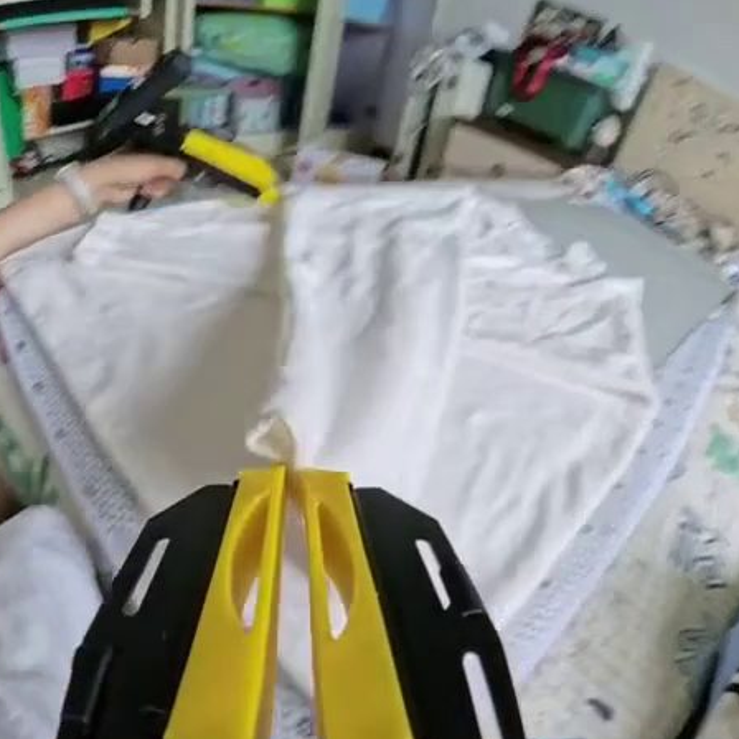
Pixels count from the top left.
Pick the nearer of the point at (58, 564) and the point at (0, 147).
=> the point at (58, 564)
Pick the nearer of the point at (560, 655) and the point at (658, 548).
=> the point at (560, 655)
For this image, determine the depth of the point at (127, 406).
=> approximately 32.3 centimeters
How far off is the point at (424, 497) from whoever took this picture?
=> approximately 33.0 centimeters
I'd like the distance from the camera to the point at (517, 589).
=> approximately 29.2 centimeters
